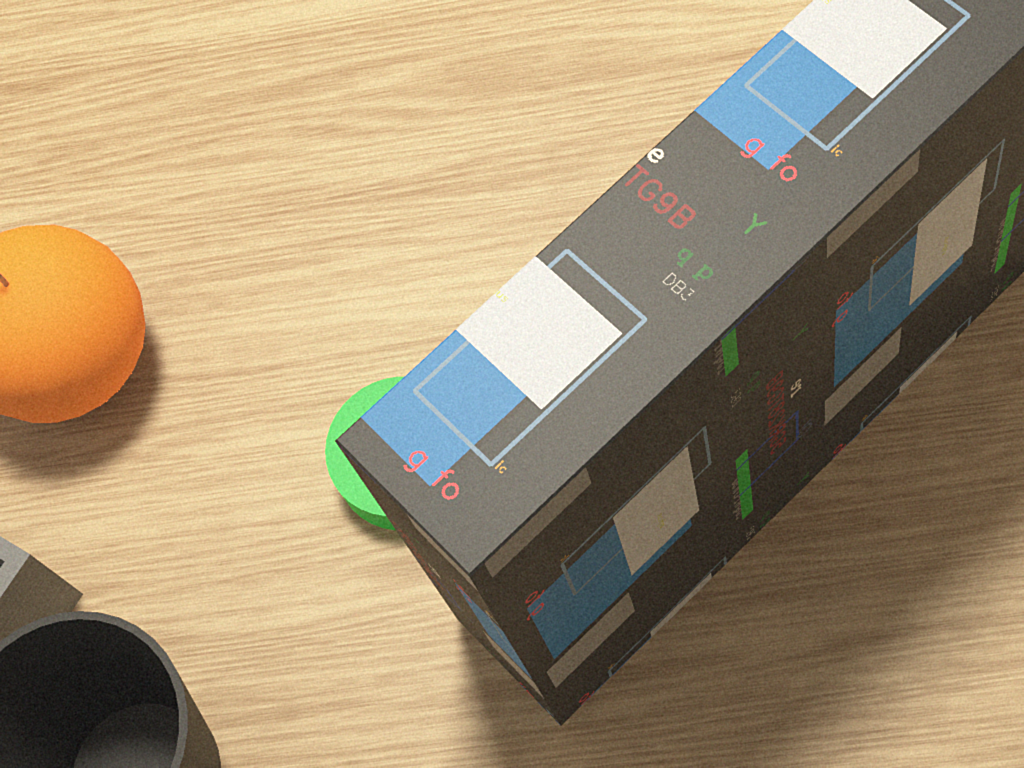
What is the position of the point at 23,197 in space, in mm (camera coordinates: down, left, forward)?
(-86, 224, 828)

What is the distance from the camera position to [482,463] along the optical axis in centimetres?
52.4

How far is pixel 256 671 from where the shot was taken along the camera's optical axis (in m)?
0.723

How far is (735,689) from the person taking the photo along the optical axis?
2.267 ft

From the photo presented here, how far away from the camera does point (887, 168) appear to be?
540 millimetres

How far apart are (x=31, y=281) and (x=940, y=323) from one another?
0.359 meters

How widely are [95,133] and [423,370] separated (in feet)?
1.178

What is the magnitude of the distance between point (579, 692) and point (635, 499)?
0.136 metres

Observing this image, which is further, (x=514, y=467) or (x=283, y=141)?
(x=283, y=141)

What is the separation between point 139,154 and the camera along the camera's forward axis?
0.828 meters

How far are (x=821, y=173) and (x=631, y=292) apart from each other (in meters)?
0.068

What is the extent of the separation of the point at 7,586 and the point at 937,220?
0.373 m

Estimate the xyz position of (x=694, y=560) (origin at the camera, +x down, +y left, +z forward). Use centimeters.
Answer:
(6.6, -6.8, 67.2)

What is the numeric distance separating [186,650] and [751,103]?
0.333 metres

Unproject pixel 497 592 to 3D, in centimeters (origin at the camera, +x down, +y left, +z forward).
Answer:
(6.2, 0.4, 53.8)

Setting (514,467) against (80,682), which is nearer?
(514,467)

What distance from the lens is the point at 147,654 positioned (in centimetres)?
66.4

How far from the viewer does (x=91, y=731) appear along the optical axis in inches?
28.35

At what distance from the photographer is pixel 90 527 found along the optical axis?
759 millimetres

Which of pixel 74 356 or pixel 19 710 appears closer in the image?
pixel 19 710

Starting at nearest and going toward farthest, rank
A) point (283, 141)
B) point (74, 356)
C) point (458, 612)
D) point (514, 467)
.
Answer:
point (514, 467)
point (458, 612)
point (74, 356)
point (283, 141)

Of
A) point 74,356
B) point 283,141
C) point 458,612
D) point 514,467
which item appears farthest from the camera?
point 283,141

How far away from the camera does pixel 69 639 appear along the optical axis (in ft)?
2.192
